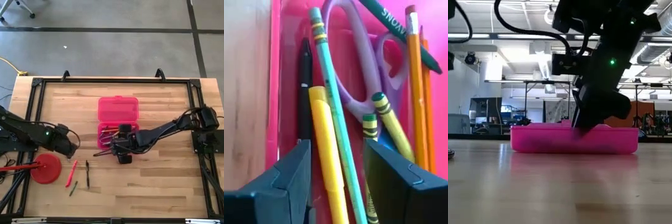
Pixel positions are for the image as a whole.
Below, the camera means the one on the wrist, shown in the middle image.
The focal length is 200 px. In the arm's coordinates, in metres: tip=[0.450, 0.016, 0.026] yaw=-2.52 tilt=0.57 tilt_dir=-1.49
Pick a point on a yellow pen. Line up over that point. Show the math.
Yellow pen: pixel (322, 143)
Where the gripper would land: (329, 147)
Error right in the picture ≈ -0.003 m
Error up in the picture ≈ 0.002 m
Picture right, in the arm's axes = (cos(yaw), sin(yaw)) = (cos(-2.52), sin(-2.52)) = (-0.813, -0.582)
Picture up, in the arm's axes = (-sin(yaw), cos(yaw)) = (0.582, -0.813)
Move = error right * picture right + error up * picture up = -0.003 * (-0.813, -0.582) + 0.002 * (0.582, -0.813) = (0.004, 0.000) m
Goal = tip + move = (0.450, 0.016) + (0.004, 0.000) = (0.454, 0.016) m
Length of the move = sqrt(0.004^2 + 0.000^2) = 0.004 m
Lined up before the move (within 0.02 m)? 0.004 < 0.02, so yes
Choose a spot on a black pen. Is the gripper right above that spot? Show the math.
Black pen: pixel (304, 87)
Where the gripper would land: (329, 147)
Error right in the picture ≈ -0.013 m
Error up in the picture ≈ 0.037 m
Picture right, in the arm's axes = (cos(yaw), sin(yaw)) = (cos(-2.52), sin(-2.52)) = (-0.813, -0.582)
Picture up, in the arm's axes = (-sin(yaw), cos(yaw)) = (0.582, -0.813)
Move = error right * picture right + error up * picture up = -0.013 * (-0.813, -0.582) + 0.037 * (0.582, -0.813) = (0.032, -0.023) m
Goal = tip + move = (0.450, 0.016) + (0.032, -0.023) = (0.482, -0.007) m
Length of the move = sqrt(0.032^2 + (-0.023)^2) = 0.039 m
Lined up (within 0.02 m)? 0.039 >= 0.02, so no
